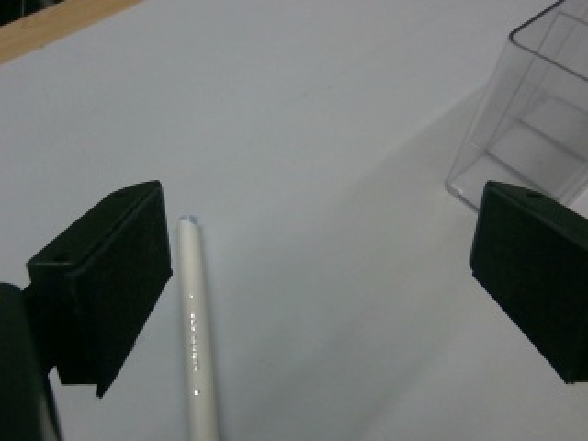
The pen at (193, 322) or pixel (274, 98), farther from camera? -> pixel (274, 98)
depth of pixel (6, 122) relative to pixel (182, 316), how much more
Answer in mm. Number only. -> 100
Distance of pixel (206, 384) from the lens, in mm? Number only. -> 193
Find the depth of pixel (201, 184). Answer in mm. Number only. -> 268
